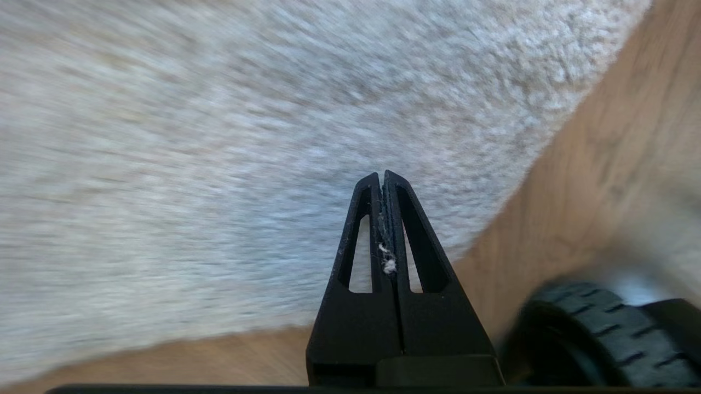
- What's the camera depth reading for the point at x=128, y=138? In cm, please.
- 11.9 centimetres
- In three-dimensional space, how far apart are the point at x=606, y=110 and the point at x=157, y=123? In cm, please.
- 26.4 centimetres
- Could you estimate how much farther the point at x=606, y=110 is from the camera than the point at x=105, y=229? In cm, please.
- 9.8 centimetres
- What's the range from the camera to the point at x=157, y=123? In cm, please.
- 12.1 centimetres
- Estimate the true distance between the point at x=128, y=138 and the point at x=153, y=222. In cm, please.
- 3.7 centimetres
